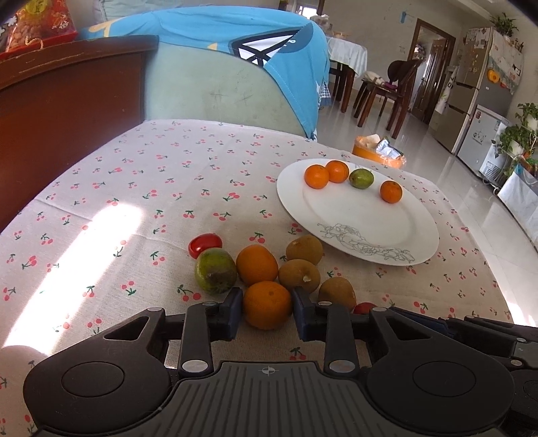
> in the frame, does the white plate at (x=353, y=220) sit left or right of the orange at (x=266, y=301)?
right
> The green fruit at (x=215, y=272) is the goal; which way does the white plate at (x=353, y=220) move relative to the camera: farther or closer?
closer
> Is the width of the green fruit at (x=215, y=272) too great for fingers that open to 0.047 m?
nope
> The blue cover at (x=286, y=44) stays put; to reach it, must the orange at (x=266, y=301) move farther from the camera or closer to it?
farther
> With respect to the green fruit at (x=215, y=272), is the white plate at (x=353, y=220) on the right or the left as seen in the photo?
right
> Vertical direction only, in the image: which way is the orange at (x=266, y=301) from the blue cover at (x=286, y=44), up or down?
down
